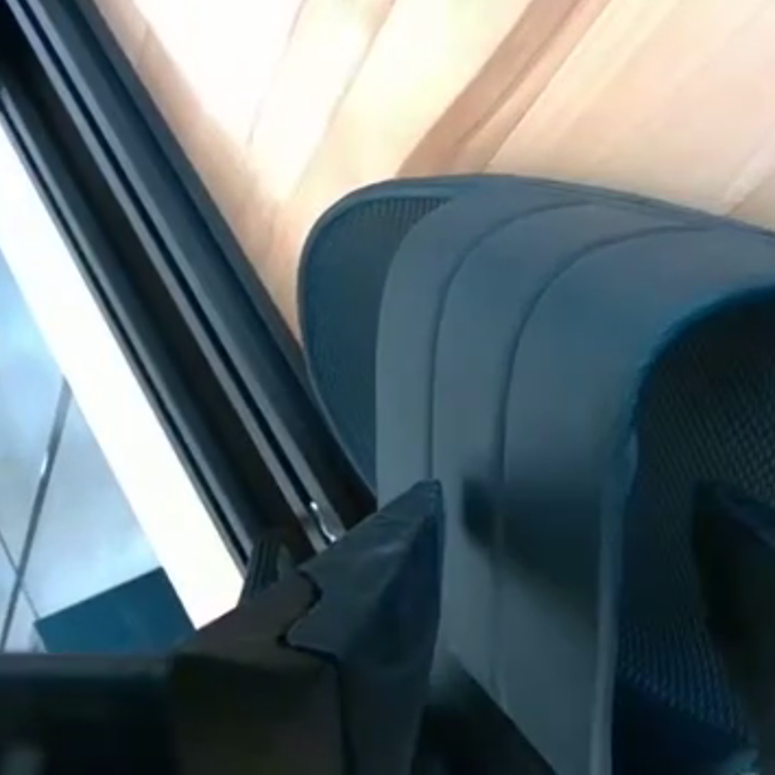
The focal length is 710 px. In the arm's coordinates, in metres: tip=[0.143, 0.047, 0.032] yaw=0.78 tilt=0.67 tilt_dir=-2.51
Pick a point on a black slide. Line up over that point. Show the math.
Black slide: pixel (741, 404)
Where the gripper would land: (552, 513)
Offset right in the image ~ 0.018 m
Offset up in the image ~ 0.014 m
Image right, in the arm's axes = (cos(yaw), sin(yaw)) = (cos(0.78), sin(0.78)) = (0.711, 0.703)
Image up, in the arm's axes = (-sin(yaw), cos(yaw)) = (-0.703, 0.711)
Move = offset right * image right + offset up * image up = 0.018 * (0.711, 0.703) + 0.014 * (-0.703, 0.711) = (0.003, 0.023) m
New position = tip + move = (0.143, 0.047) + (0.003, 0.023) = (0.146, 0.070) m
Distance to move = sqrt(0.003**2 + 0.023**2) = 0.023 m
Lined up to begin with (within 0.02 m)? 0.023 >= 0.02, so no
